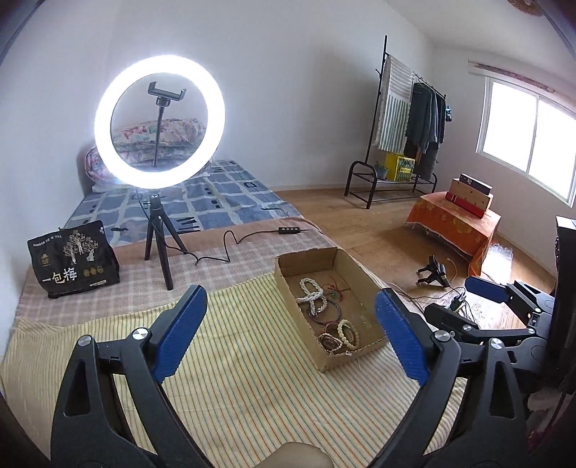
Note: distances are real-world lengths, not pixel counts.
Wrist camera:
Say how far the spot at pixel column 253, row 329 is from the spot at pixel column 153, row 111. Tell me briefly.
Around 149.3 centimetres.

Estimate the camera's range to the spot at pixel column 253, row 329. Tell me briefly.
Maybe 36.7 centimetres.

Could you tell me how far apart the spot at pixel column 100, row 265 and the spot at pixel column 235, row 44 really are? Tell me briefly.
About 164.3 centimetres apart.

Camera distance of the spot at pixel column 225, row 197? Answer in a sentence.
The spot at pixel column 225, row 197 sits about 94.1 centimetres away.

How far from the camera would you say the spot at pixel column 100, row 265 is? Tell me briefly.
Roughly 35.1 centimetres from the viewpoint.

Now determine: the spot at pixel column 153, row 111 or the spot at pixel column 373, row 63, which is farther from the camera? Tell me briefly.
I'd go with the spot at pixel column 373, row 63.

